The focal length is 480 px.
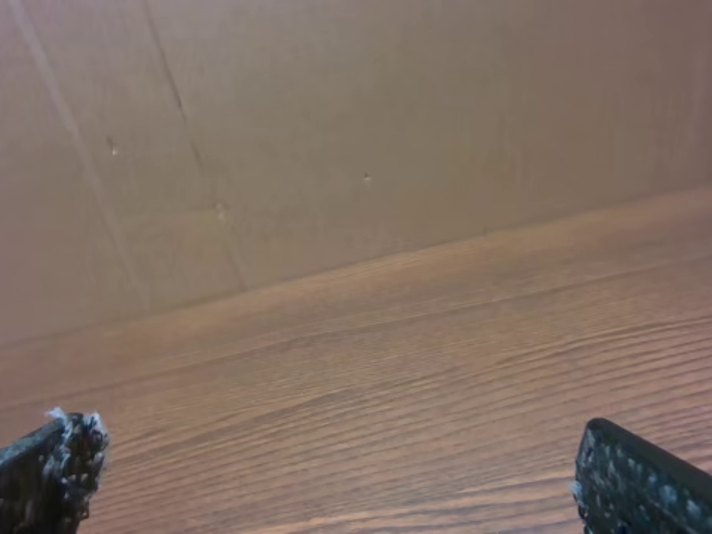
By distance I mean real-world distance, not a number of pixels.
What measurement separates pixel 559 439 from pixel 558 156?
1.291 ft

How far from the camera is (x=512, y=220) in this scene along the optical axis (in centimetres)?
62.7

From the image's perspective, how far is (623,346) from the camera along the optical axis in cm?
38.0

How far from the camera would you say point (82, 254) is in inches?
24.63

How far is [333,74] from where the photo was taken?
54.9cm

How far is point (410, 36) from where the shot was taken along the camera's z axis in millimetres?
535

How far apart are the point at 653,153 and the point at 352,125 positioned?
0.375m

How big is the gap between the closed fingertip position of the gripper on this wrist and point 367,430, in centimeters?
28.2

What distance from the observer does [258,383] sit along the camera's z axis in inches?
17.66

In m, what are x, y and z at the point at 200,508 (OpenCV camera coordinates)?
(-0.108, 0.168, 0.331)

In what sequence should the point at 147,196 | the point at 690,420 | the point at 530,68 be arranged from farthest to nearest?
the point at 147,196
the point at 530,68
the point at 690,420

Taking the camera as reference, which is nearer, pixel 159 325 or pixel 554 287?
pixel 554 287

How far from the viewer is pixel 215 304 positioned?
632 mm

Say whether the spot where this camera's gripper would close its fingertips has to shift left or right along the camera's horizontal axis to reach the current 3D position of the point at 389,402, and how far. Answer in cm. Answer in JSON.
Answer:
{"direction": "right", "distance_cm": 2.9}

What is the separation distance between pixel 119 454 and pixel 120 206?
325 mm

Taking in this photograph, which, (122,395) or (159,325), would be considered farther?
(159,325)

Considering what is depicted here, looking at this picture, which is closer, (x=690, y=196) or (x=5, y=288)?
(x=690, y=196)

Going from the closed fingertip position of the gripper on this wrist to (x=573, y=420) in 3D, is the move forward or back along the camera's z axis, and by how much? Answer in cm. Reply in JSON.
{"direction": "forward", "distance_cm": 23.0}

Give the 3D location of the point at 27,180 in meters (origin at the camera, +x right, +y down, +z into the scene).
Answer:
(-0.410, -0.108, 0.585)

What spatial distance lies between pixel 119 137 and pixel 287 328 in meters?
0.309

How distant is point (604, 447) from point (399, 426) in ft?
0.933

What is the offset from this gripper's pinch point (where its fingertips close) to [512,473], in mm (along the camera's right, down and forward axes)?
(99, 94, 204)

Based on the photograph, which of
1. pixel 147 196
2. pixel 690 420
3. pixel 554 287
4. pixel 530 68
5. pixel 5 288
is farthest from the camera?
pixel 5 288

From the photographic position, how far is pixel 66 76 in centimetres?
53.9

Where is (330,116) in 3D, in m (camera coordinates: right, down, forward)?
(-0.031, -0.178, 0.568)

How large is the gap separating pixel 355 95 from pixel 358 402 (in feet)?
1.156

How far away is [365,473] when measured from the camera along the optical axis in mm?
326
